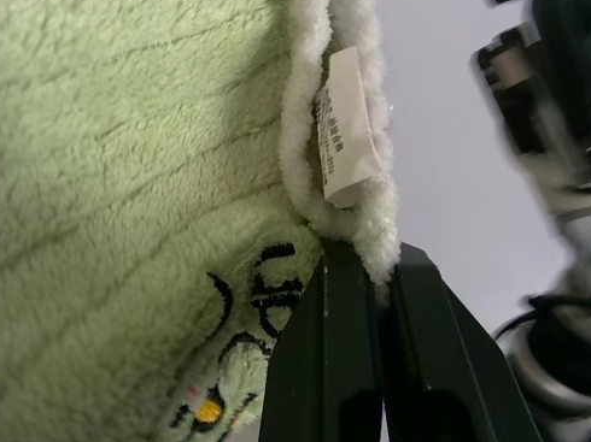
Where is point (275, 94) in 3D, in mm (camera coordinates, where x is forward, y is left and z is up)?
(104, 4, 28)

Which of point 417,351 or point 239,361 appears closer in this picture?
point 417,351

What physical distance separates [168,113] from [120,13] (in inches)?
0.74

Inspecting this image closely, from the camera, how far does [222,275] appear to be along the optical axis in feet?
0.301

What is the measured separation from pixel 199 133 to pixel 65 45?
0.094ft

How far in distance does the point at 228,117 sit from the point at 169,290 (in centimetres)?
3.8

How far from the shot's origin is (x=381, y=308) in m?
0.078

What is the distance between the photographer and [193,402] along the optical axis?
0.292 ft

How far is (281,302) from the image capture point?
3.74 inches

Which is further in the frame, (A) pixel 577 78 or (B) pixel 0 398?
(A) pixel 577 78

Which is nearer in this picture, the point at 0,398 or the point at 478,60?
the point at 0,398

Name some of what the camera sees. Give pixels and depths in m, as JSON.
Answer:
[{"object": "small white label", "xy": [346, 141], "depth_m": 0.084}]

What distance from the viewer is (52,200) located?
0.247ft

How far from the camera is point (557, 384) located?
259mm

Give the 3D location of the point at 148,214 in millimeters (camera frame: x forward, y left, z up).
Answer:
(89, 27, 1)

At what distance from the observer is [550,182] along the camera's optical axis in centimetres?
17.9

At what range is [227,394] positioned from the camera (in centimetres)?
9.6
